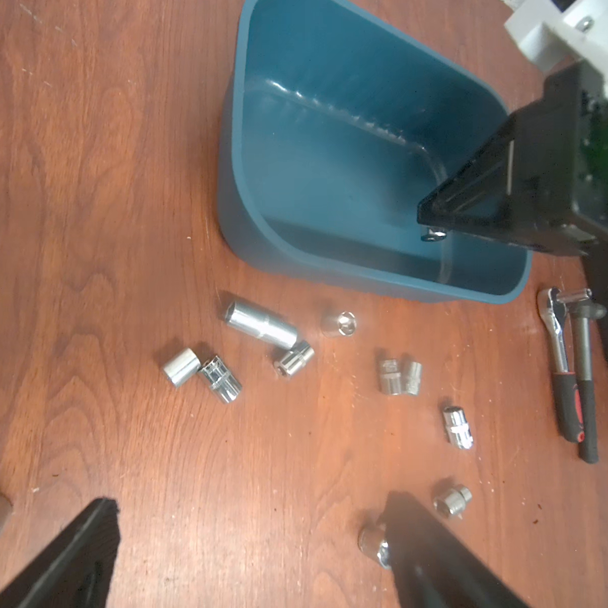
(1) Work out how far the gripper fingertips are from the ratchet handle seen at x=564, y=378. Reply in plain English.
Solution: 16.0 inches away.
(2) Work out how far the gripper fingertips are from the small socket seen at x=300, y=353. Reply in plain English.
Solution: 5.6 inches away.
